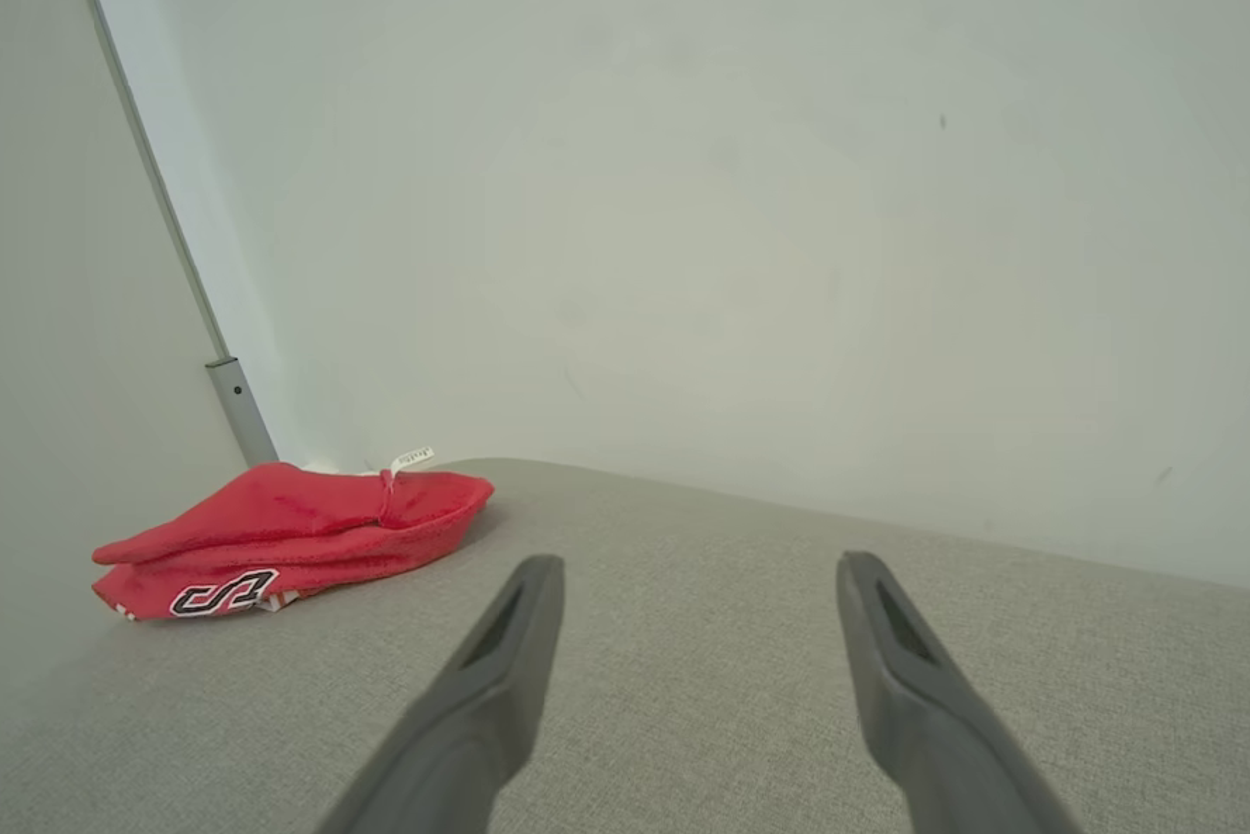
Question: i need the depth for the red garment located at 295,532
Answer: I'd say 42.7 cm.

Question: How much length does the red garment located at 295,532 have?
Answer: About 25.0 cm.

